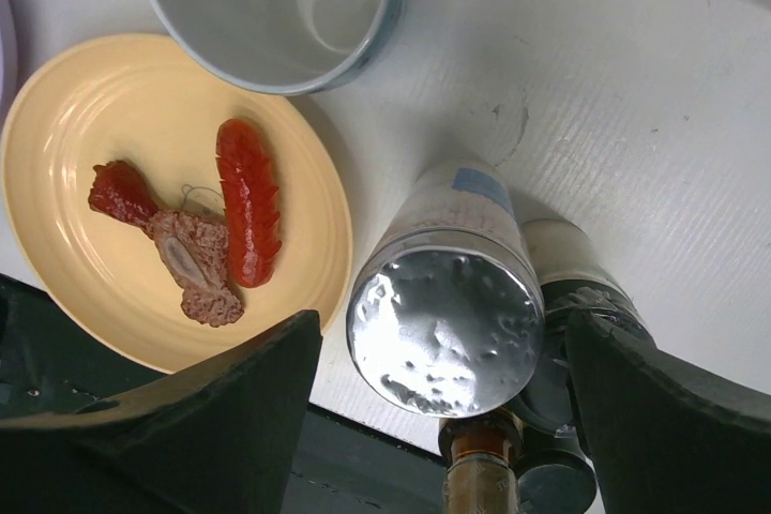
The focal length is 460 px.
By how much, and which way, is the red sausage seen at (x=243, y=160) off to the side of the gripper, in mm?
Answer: 105 millimeters left to line up with the red sausage seen at (x=243, y=160).
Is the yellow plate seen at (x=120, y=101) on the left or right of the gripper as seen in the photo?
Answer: For the yellow plate seen at (x=120, y=101), it's left.
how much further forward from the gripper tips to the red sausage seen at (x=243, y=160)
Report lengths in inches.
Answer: About 4.4 inches along the axis.
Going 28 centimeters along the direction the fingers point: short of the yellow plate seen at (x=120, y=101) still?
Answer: No.
